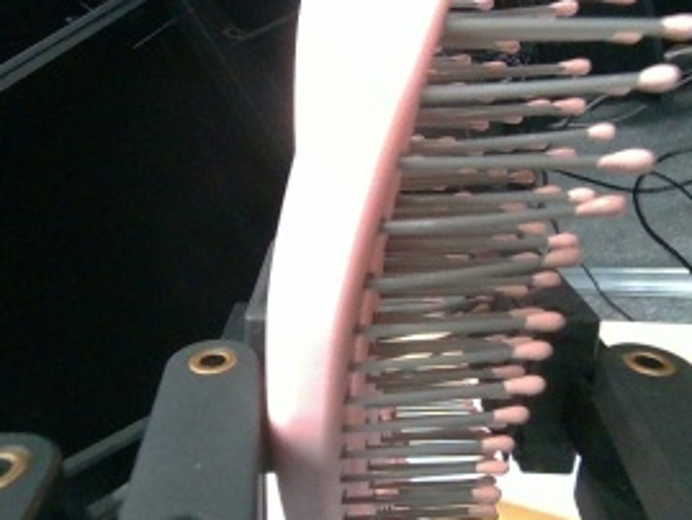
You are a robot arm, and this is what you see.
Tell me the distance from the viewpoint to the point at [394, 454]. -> 0.07m.
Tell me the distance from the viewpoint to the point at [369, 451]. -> 0.07m.
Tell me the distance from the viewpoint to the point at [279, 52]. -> 1.40m.
